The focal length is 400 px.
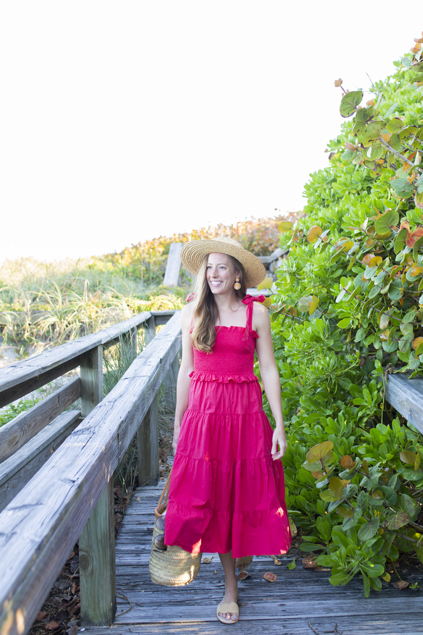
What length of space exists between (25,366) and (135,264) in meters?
8.65

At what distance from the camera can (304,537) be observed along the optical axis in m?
2.04

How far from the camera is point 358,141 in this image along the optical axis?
2049mm

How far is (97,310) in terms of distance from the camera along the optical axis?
615cm

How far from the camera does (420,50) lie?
6.14 feet

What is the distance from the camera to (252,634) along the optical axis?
1.66m

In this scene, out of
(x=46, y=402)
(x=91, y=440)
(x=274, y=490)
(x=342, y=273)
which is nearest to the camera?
(x=91, y=440)

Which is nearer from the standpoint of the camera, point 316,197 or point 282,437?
point 282,437

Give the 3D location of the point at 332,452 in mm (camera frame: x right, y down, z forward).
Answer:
(528, 588, 1755)

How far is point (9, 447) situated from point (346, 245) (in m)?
2.12

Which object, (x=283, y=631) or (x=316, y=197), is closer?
(x=283, y=631)

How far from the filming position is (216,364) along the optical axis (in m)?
1.97

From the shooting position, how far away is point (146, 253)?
35.2 ft

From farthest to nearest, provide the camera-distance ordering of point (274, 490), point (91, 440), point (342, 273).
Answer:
point (342, 273) → point (274, 490) → point (91, 440)

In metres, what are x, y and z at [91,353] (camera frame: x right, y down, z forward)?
(-0.93, 0.28, 3.12)

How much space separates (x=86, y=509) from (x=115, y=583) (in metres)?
0.92

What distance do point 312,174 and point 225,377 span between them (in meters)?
1.95

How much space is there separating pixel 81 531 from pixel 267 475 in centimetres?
89

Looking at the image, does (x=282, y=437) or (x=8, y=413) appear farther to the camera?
(x=8, y=413)

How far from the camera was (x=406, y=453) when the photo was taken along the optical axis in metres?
1.63

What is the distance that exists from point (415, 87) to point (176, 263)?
24.1 feet

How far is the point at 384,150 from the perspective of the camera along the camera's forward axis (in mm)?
1708

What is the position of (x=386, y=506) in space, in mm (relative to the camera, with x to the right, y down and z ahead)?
(758, 817, 1738)
